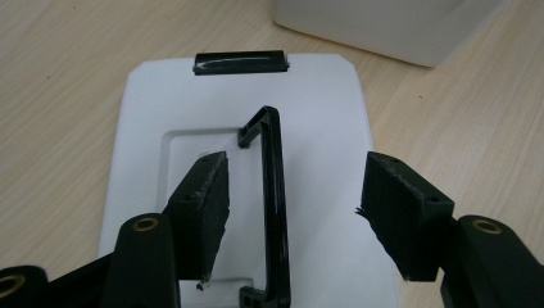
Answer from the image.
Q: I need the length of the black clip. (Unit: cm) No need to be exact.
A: Roughly 7 cm.
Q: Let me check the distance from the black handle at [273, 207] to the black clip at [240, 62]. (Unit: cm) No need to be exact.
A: Roughly 12 cm in a straight line.
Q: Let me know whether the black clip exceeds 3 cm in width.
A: No
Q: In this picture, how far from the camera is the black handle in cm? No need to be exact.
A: Approximately 13 cm.
